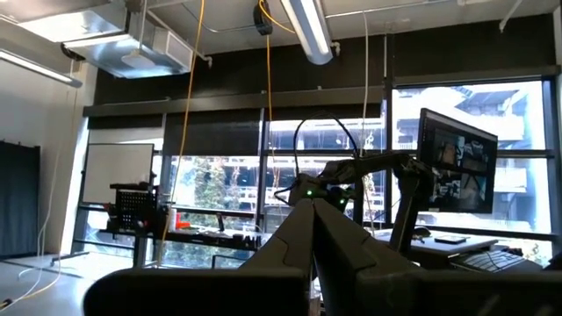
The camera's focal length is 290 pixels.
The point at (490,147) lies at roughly 1.22m from the camera.
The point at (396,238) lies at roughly 0.72m from the camera.
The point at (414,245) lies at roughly 1.03m from the camera.
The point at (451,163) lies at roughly 1.07m from the camera.
